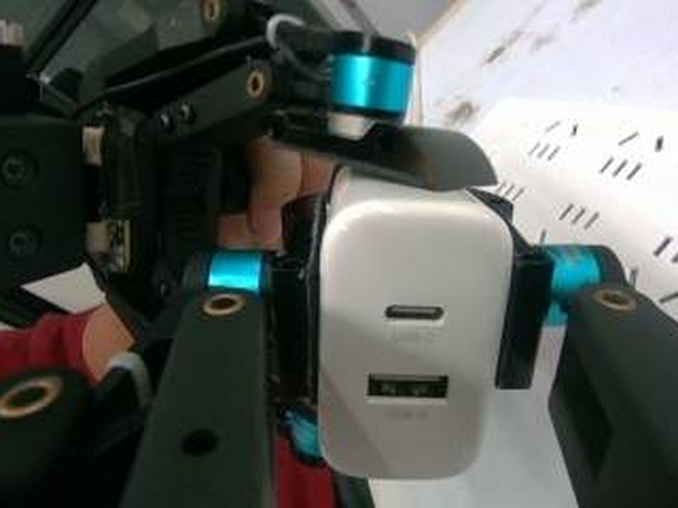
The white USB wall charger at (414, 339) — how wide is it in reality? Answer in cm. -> 3 cm
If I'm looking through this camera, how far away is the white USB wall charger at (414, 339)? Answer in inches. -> 3 in
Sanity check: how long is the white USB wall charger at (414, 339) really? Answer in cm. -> 6 cm
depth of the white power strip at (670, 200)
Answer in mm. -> 159 mm
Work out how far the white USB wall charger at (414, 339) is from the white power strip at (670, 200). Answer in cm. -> 13 cm
